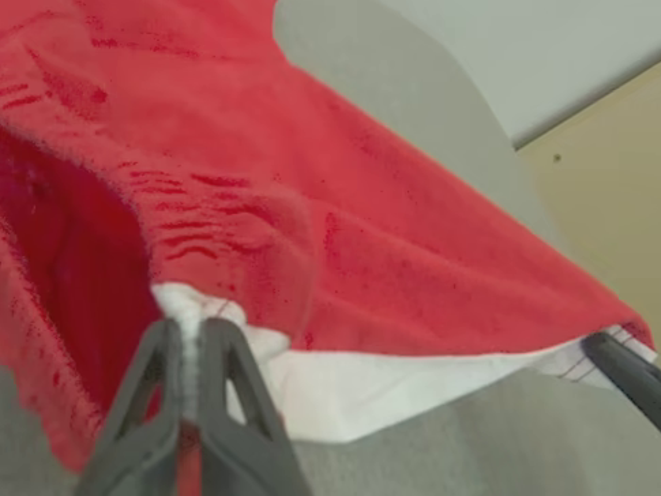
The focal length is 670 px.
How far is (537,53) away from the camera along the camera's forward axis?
0.928m

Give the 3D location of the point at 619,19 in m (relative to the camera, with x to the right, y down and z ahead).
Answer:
(0.354, -0.282, 0.934)

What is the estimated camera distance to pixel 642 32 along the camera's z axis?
0.986 meters

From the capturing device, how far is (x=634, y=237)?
1.061 meters

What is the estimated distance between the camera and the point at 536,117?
42.45 inches

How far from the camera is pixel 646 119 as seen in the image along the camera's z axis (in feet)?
3.495

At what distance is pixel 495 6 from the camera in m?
0.808

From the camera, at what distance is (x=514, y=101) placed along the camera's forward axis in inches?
39.74

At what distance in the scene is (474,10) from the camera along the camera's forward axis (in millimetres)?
801

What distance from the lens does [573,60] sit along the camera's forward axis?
975mm
